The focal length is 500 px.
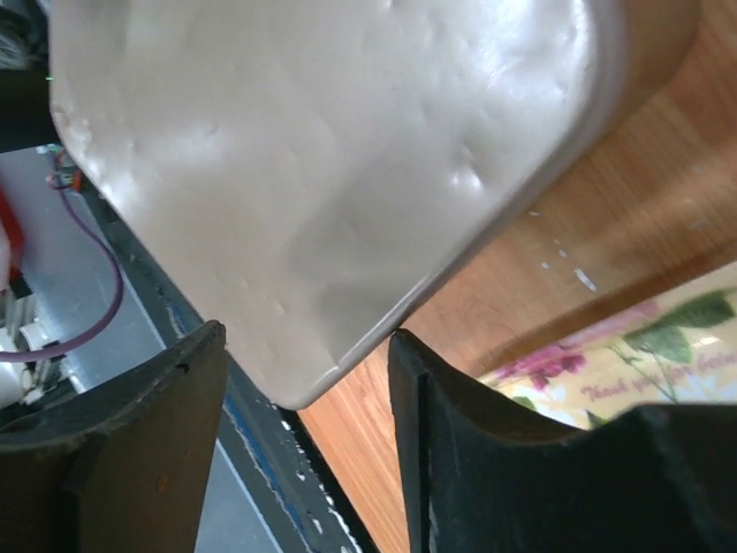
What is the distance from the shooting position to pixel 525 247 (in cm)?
17.4

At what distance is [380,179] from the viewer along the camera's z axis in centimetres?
12.0

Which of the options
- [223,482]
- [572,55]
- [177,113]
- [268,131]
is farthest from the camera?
[223,482]

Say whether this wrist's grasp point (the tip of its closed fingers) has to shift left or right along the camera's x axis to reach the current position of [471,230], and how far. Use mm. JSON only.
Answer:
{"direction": "right", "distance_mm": 41}

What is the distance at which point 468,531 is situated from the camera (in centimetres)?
7.0

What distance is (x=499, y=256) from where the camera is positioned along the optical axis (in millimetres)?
182

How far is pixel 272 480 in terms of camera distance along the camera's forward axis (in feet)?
1.239

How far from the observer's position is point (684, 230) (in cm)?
14.2

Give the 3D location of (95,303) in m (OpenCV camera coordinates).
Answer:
(-0.302, 0.030, 0.519)

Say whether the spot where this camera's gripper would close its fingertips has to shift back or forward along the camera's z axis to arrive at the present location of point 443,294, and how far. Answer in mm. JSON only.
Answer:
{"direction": "forward", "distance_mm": 56}

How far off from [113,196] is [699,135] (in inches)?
8.42

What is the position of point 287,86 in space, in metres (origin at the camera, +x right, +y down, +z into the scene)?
(-0.021, -0.050, 0.127)

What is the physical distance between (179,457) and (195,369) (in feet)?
0.068

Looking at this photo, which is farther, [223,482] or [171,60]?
[223,482]

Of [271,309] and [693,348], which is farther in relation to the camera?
[271,309]

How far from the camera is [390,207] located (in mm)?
121

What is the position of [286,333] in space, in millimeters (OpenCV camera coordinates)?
(-30, 20, 175)

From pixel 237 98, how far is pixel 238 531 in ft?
1.502

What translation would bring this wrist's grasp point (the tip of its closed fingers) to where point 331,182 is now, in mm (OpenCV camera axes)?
(9, -42, -18)

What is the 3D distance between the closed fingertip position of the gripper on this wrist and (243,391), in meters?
0.233

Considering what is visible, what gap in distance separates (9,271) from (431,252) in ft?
2.555

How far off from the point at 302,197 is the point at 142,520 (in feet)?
0.294

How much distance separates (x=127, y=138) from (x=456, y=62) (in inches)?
5.81

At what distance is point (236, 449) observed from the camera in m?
0.402

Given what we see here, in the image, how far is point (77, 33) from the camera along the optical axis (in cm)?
18.2

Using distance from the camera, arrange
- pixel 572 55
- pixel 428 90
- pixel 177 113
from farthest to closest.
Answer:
pixel 177 113
pixel 428 90
pixel 572 55

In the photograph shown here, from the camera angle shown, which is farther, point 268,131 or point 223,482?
point 223,482
